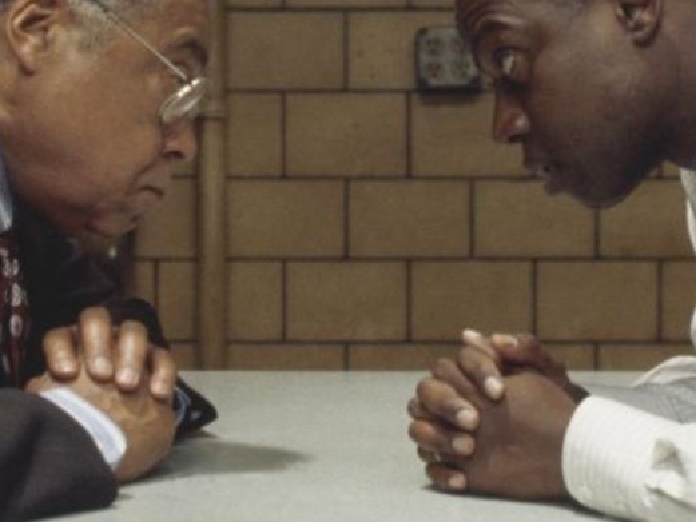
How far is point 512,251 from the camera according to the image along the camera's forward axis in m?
3.62

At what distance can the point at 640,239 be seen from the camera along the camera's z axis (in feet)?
11.8

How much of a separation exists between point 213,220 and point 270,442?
176 cm

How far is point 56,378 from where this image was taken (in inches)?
65.3

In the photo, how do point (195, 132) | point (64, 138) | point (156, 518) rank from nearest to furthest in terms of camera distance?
point (156, 518) → point (64, 138) → point (195, 132)

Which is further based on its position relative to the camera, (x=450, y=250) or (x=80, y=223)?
(x=450, y=250)

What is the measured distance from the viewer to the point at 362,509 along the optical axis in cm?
146

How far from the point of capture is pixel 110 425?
1.57m

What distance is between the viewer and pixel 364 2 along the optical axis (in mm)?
3590

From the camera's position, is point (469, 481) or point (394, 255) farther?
point (394, 255)

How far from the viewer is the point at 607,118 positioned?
163 cm

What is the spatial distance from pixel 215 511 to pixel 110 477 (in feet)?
0.34

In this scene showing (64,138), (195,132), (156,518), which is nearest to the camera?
(156,518)

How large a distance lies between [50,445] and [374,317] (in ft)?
7.25

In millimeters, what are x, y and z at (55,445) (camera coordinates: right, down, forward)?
(-262, 165, 1454)

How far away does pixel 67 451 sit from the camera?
1455 mm

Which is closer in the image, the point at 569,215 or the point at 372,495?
the point at 372,495

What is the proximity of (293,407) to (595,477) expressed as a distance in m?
0.77

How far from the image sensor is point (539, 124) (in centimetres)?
165

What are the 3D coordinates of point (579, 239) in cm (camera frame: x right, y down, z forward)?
(52, -5, 361)

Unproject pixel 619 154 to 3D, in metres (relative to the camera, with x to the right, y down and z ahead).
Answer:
(0.28, -0.11, 1.65)

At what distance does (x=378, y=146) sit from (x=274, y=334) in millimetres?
484

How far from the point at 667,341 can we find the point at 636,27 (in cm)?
211
